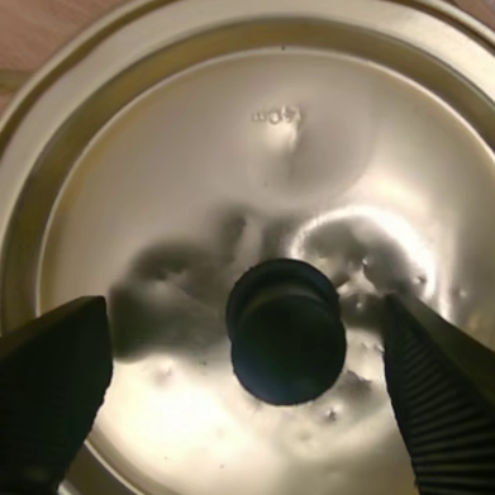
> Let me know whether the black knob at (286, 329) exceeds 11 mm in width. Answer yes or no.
yes
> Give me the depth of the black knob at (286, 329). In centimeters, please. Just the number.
11
